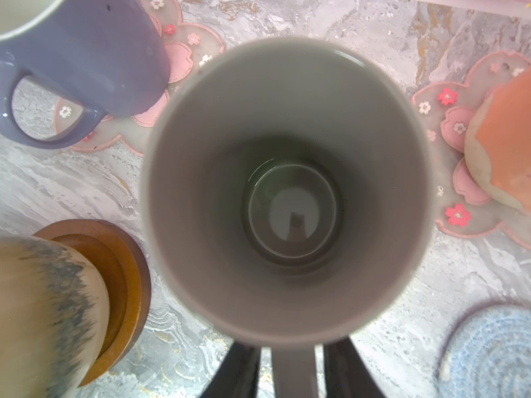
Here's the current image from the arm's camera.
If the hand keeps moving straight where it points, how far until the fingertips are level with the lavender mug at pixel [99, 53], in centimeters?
8.7cm.

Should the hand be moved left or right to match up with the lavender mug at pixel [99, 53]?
Left.

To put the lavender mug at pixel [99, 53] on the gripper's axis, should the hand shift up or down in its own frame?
Up.

